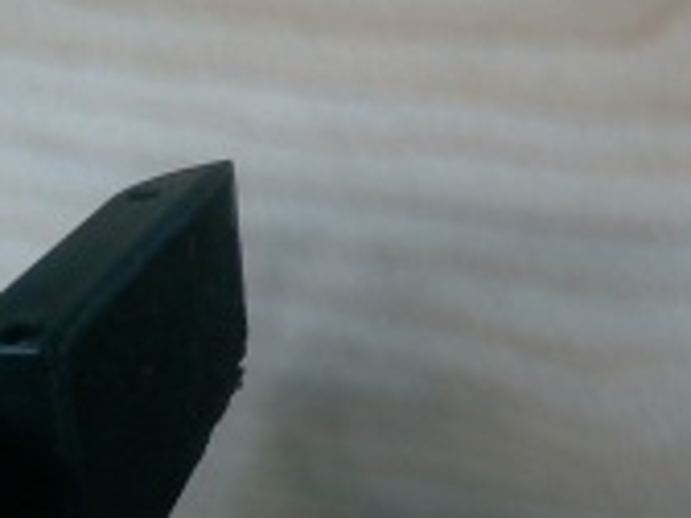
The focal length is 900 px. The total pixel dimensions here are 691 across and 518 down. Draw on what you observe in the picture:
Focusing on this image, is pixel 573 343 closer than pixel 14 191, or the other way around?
pixel 573 343

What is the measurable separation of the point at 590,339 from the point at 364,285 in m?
0.031

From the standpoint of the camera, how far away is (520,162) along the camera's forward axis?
0.418 ft

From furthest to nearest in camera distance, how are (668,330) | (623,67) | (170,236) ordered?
(623,67) → (668,330) → (170,236)

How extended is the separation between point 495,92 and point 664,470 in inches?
2.38

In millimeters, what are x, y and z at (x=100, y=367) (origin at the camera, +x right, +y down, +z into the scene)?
(-18, 8, 72)

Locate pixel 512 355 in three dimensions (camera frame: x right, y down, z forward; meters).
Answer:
(0.022, 0.012, 0.114)

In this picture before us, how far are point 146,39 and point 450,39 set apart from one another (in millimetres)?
49

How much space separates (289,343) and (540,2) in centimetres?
6.9

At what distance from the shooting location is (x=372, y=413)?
0.114 m

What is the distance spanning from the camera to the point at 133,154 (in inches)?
5.40

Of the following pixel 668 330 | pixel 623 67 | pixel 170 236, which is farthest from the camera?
pixel 623 67

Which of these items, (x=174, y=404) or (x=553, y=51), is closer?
(x=174, y=404)

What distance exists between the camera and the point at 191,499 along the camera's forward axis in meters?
0.113

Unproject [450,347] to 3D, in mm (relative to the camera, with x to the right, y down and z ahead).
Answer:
(14, 11, 116)

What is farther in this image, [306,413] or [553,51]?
[553,51]

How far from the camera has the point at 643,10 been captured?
0.137 m

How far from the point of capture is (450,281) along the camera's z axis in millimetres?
120

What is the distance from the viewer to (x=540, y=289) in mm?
118

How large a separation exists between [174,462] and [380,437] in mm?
34

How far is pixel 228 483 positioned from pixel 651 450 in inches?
2.01

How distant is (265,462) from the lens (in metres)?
0.114

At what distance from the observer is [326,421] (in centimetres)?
11.5
